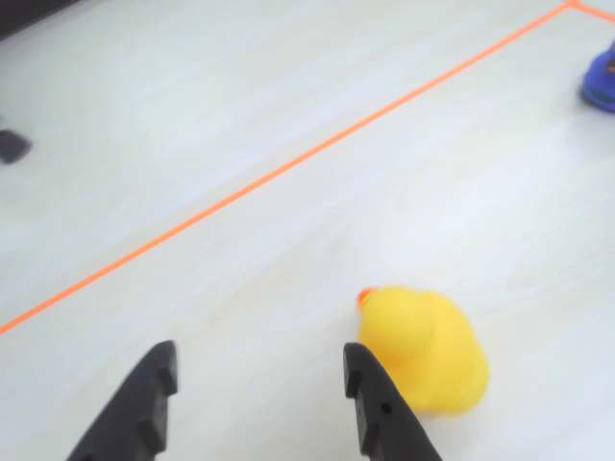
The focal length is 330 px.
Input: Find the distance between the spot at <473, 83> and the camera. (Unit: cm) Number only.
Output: 29.8
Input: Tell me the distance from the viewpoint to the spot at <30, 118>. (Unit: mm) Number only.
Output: 422
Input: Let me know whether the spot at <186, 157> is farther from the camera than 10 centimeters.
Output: yes
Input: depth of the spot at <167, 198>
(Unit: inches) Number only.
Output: 11.9
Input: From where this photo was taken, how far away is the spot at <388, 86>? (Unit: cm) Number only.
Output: 31.4
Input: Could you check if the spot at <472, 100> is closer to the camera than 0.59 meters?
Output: yes
